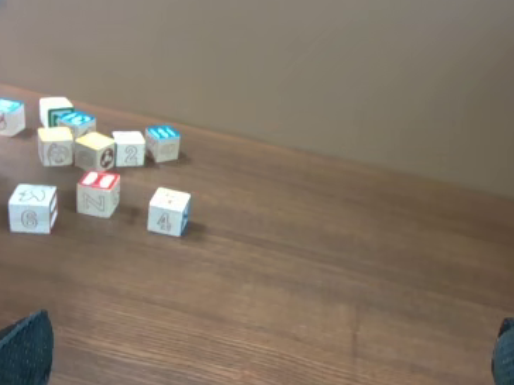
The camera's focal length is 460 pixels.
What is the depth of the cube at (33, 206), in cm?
37.4
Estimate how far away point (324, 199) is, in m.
0.522
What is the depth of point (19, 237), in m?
0.366
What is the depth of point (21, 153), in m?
0.480
